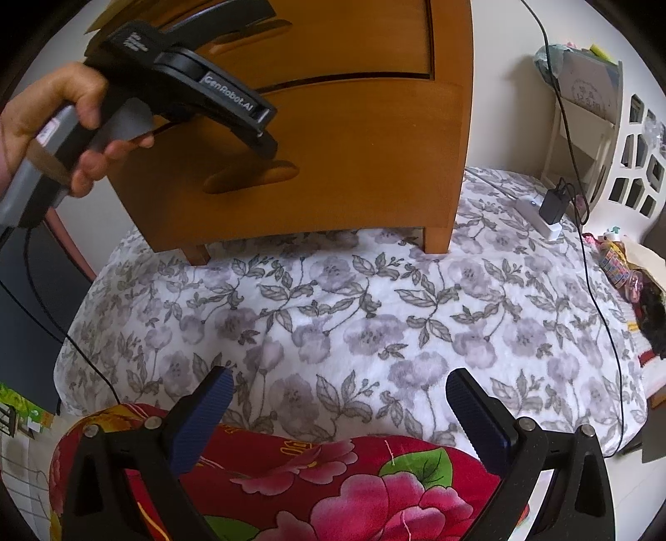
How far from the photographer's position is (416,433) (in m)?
0.238

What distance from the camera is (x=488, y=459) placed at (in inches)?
2.63

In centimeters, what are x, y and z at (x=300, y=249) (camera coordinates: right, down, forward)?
(-6.3, -7.5, 42.9)

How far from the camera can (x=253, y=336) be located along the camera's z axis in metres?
0.337

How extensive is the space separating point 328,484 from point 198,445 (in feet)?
0.235

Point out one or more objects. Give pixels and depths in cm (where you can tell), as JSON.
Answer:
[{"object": "red flowered cushion", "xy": [333, 490], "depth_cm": 10.1}, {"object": "black charger", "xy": [549, 207], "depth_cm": 35.3}, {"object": "floral blanket", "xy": [354, 316], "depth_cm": 33.7}, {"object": "white lattice basket", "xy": [632, 158]}, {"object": "small chest", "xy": [354, 124], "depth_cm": 21.1}]

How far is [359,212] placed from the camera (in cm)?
30.3

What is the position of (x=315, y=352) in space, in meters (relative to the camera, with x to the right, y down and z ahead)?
(-0.028, 0.074, 0.313)

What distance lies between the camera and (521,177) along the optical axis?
1.759 ft

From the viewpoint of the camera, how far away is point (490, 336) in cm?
29.0

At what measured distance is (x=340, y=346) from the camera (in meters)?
0.313

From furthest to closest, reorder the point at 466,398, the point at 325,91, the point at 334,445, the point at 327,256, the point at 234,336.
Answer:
1. the point at 327,256
2. the point at 234,336
3. the point at 325,91
4. the point at 334,445
5. the point at 466,398

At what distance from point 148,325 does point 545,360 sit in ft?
2.104

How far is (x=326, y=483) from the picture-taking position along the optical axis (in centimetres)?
10.5

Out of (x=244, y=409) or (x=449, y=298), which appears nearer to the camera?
(x=244, y=409)

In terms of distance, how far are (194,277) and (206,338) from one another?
0.476ft

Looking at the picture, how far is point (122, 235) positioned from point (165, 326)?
55.2cm

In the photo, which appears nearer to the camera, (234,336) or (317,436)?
(317,436)
